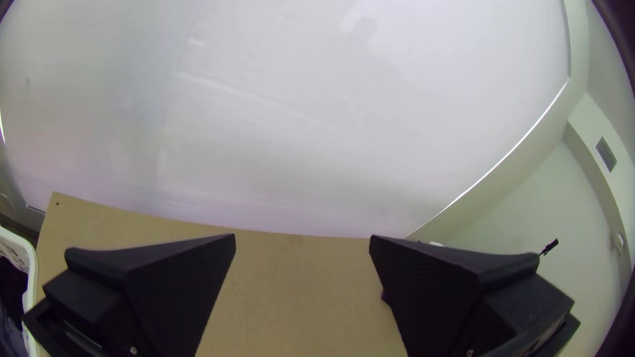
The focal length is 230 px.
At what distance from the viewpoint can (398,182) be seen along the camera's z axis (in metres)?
0.733

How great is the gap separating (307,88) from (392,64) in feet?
0.606

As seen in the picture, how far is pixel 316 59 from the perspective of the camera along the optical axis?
0.363m

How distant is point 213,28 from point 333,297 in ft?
1.990

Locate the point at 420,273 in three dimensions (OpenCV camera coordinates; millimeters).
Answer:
(41, 31, 66)

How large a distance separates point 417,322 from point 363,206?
0.761 meters

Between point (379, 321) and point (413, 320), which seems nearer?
point (413, 320)

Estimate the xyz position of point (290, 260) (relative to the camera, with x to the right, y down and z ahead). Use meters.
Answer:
(-0.025, 0.181, 0.514)

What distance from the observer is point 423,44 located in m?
0.358

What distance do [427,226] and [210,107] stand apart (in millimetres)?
1459

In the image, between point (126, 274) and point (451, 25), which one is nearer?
point (126, 274)

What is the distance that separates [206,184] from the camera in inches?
21.20

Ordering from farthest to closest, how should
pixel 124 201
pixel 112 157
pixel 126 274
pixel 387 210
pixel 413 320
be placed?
1. pixel 387 210
2. pixel 124 201
3. pixel 112 157
4. pixel 413 320
5. pixel 126 274

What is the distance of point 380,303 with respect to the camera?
561 millimetres

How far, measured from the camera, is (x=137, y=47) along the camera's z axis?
10.02 inches

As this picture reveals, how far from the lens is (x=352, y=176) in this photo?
2.127 feet

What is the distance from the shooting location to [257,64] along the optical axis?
1.144 ft

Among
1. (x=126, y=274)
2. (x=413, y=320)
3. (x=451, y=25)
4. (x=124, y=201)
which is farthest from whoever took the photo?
(x=124, y=201)

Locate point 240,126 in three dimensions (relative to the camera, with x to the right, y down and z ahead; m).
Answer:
(-0.123, -0.114, 0.440)

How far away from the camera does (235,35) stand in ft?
0.978

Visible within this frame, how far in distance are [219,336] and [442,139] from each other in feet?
2.522

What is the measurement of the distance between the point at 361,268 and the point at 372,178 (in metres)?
0.273

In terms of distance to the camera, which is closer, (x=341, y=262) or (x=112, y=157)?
(x=112, y=157)
